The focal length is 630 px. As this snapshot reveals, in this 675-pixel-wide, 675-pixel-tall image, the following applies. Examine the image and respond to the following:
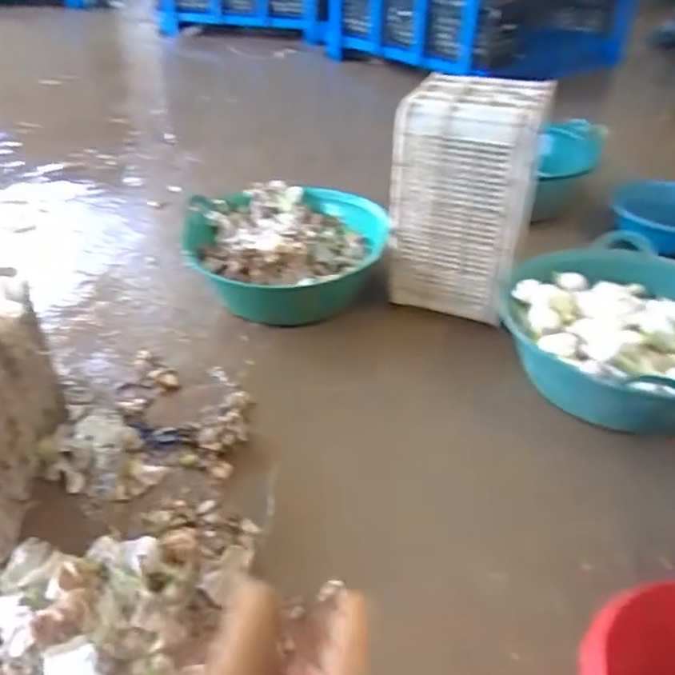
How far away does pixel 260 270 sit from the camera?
1.67 metres

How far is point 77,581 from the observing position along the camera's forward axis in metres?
0.97

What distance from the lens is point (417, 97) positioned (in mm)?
1489

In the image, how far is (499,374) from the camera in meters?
1.53

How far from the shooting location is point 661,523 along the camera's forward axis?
122.7 centimetres

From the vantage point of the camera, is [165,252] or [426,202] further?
[165,252]

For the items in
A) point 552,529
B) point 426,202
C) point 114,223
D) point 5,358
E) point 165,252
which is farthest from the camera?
point 114,223

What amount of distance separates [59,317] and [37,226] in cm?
71.3

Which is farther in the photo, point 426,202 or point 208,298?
point 208,298

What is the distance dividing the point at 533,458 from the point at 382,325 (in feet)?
1.76

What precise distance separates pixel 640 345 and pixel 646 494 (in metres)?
0.30

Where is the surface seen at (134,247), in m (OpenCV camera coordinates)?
(-0.662, -0.294, 2.049)

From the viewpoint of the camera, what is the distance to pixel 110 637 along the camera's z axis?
93.0 cm

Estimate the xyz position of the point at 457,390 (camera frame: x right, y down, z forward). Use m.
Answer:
(0.288, 0.127, 1.503)

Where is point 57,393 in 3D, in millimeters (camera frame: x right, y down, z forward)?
(-624, 124, 1401)

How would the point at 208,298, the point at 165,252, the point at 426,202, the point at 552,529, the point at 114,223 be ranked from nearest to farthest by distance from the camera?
the point at 552,529 < the point at 426,202 < the point at 208,298 < the point at 165,252 < the point at 114,223

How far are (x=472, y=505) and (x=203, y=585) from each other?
59.6cm

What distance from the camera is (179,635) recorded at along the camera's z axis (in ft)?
3.12

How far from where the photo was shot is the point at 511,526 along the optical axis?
1.31 metres

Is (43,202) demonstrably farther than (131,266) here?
Yes

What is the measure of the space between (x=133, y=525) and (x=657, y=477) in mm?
1023

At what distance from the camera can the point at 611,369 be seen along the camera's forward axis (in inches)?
48.52

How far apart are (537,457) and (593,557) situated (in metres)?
0.23
